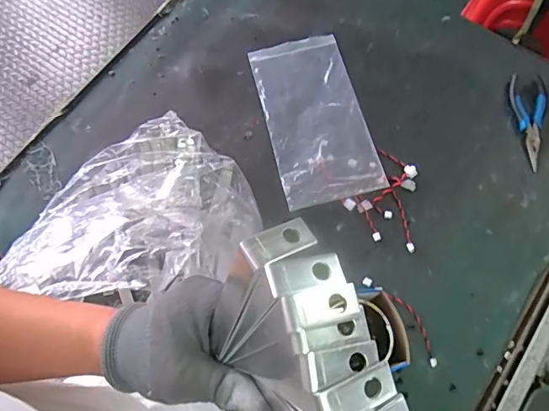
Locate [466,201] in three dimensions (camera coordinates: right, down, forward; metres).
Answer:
(0.285, -0.006, 0.700)

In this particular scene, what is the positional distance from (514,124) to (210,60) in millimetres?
502

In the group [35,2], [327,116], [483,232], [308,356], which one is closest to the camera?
[308,356]

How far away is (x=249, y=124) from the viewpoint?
0.76m

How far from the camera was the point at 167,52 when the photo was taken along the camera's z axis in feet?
2.68

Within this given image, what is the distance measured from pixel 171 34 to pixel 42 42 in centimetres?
112.5

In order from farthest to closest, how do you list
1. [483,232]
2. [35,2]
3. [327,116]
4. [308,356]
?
[35,2] > [327,116] > [483,232] > [308,356]

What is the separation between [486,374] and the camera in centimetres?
61.6

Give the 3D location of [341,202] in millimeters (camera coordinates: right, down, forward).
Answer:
(98, -4, 694)

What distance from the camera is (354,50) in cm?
80.2

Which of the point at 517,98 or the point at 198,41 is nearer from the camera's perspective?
the point at 517,98

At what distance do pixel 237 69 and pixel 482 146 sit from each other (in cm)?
41.1

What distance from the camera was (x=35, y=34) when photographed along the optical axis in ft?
5.65

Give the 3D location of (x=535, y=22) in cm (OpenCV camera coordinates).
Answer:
(64.3, -45.0, 116.3)

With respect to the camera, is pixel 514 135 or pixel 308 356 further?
pixel 514 135

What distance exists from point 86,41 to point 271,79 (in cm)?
121.0

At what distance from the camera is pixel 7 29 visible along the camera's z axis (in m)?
1.73

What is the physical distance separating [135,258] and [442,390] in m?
0.42

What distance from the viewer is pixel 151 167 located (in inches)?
26.63

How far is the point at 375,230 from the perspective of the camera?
0.68 metres

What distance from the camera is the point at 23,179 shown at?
73.7cm

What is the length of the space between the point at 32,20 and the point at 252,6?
1.26 meters
